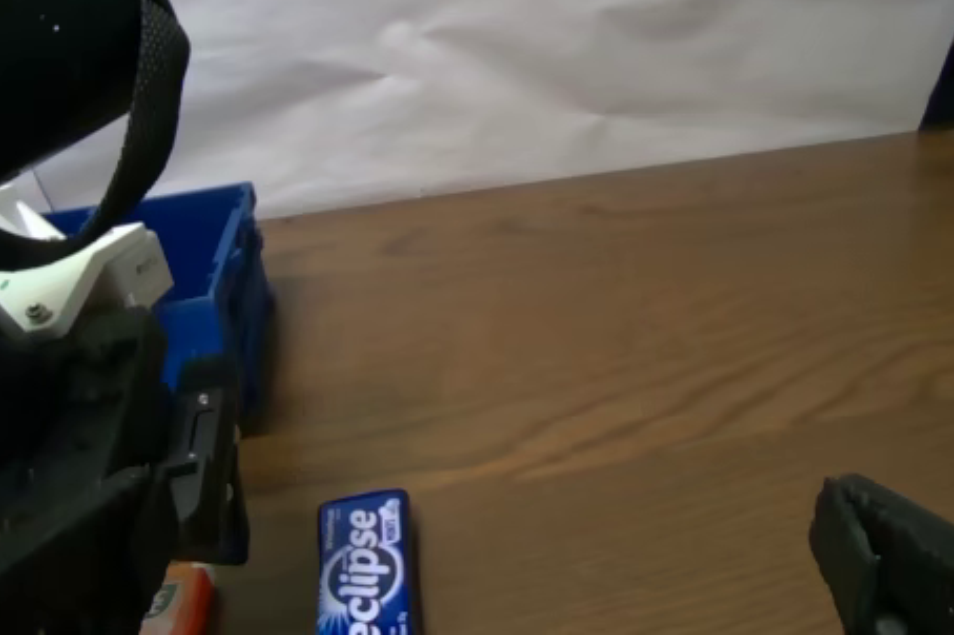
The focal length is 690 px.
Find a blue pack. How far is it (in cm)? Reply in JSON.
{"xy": [366, 581], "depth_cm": 26.0}
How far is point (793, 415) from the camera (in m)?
0.350
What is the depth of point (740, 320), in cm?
42.5
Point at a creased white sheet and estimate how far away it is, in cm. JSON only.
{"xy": [465, 32], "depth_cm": 55.0}
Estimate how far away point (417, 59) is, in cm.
55.5
